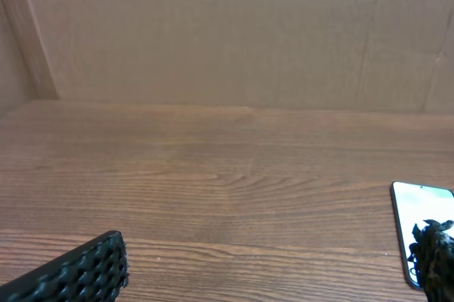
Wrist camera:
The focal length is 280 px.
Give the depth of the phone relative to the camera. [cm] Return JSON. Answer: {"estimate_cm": 34.8}
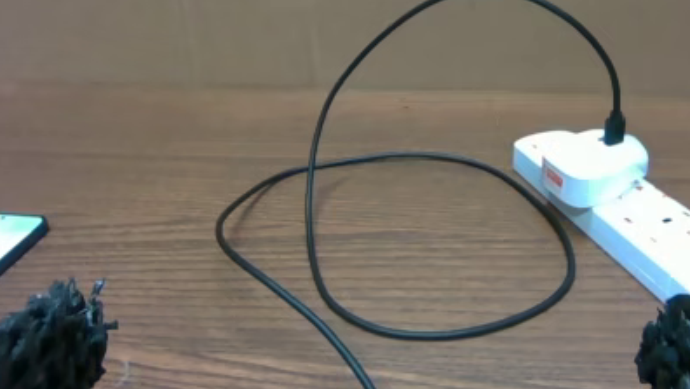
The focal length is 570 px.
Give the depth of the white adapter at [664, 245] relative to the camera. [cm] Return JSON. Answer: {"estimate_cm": 34.4}
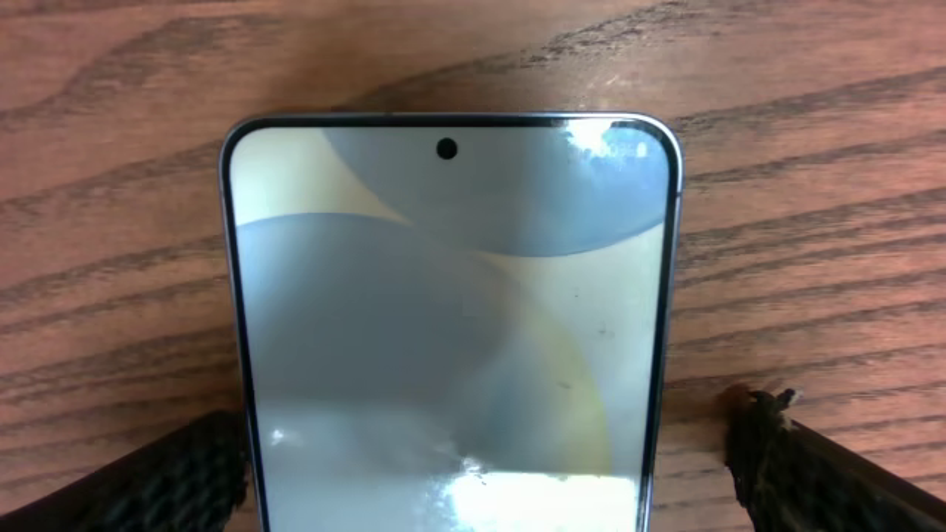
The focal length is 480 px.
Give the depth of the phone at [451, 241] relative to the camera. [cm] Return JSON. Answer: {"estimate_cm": 8.0}
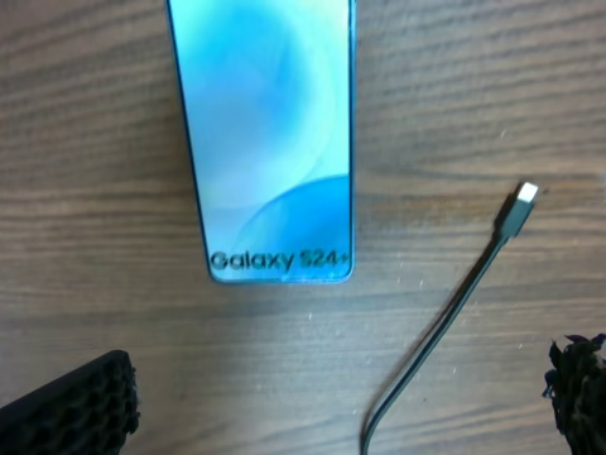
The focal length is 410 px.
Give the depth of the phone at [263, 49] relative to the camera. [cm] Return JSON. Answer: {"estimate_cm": 17.0}
